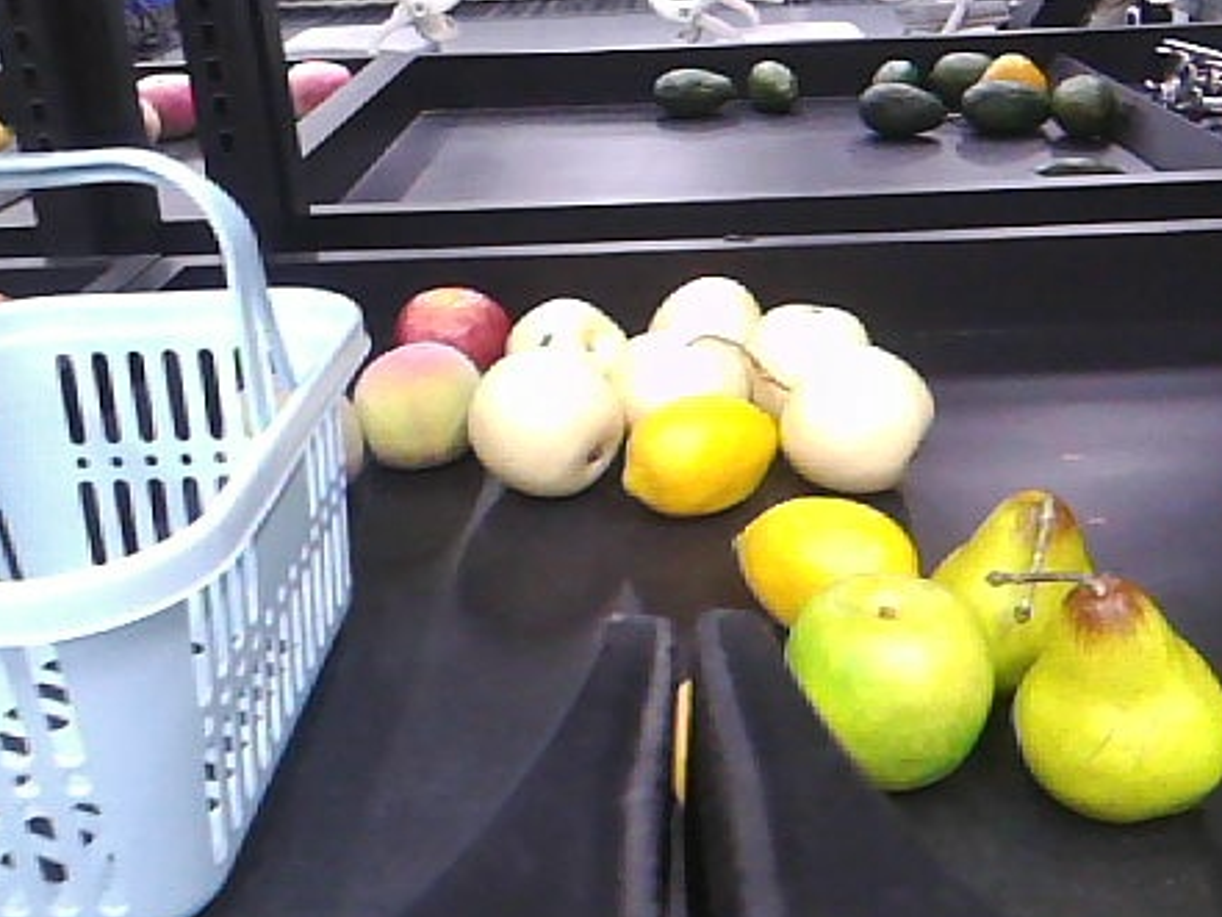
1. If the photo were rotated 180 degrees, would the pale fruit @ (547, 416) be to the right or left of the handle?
Left
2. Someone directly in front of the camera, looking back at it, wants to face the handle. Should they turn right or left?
Right
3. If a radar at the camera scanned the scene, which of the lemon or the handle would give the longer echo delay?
The lemon
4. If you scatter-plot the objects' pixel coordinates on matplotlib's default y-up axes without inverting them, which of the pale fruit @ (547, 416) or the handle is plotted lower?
The handle
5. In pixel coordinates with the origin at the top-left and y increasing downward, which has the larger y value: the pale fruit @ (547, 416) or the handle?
The pale fruit
